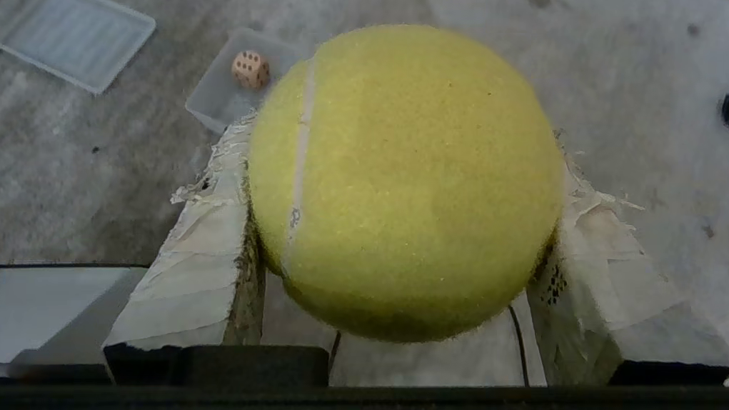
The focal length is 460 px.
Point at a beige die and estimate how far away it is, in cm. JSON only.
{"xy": [250, 69], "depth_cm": 78.0}
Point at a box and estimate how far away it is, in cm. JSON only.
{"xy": [210, 100], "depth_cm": 81.6}
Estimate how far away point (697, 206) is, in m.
0.709
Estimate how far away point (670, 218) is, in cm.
70.2
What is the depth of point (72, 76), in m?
0.851
